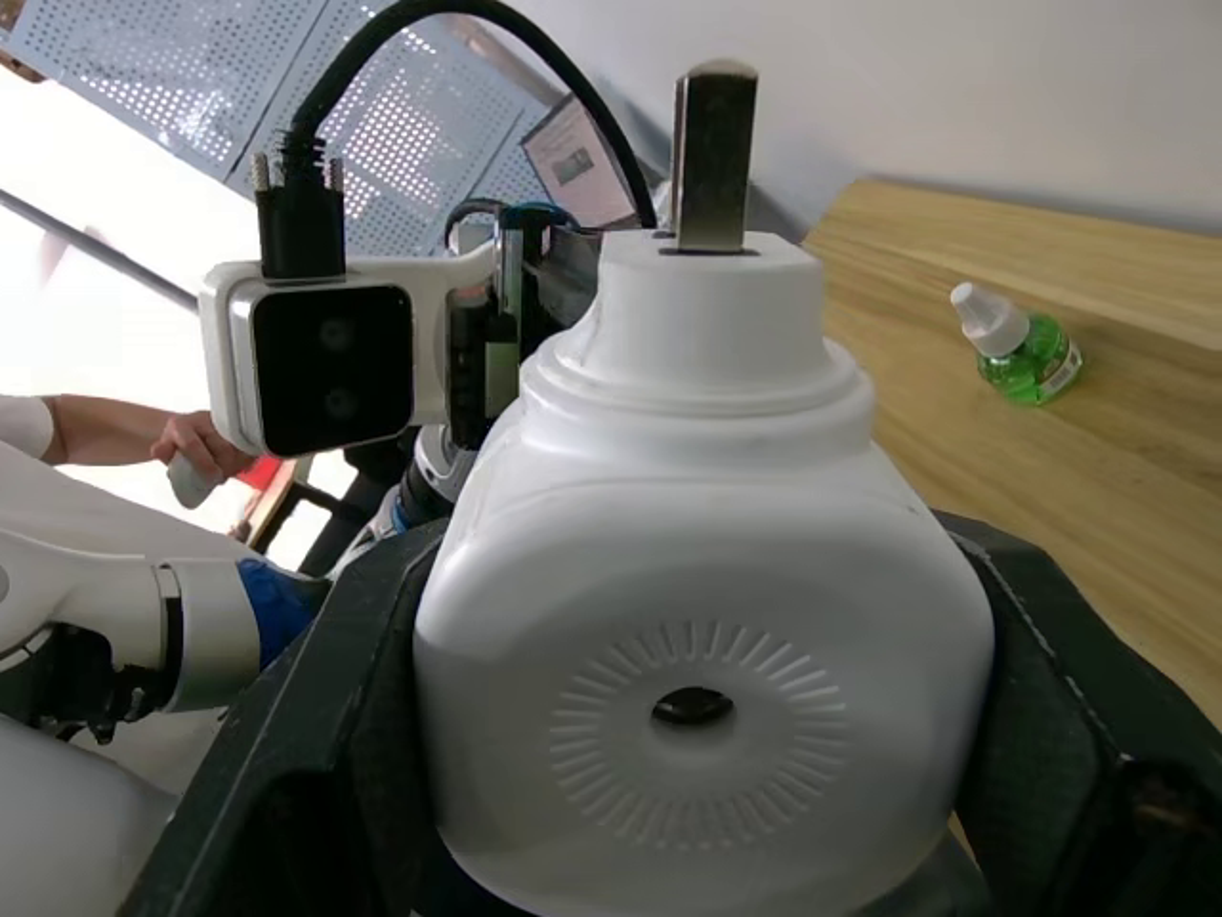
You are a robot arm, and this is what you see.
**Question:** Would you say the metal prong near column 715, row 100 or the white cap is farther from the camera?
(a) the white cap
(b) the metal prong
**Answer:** a

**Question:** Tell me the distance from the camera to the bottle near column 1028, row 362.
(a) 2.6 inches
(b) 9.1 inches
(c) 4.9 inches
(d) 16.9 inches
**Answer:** d

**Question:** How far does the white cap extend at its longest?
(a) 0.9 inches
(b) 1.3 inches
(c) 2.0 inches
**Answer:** c

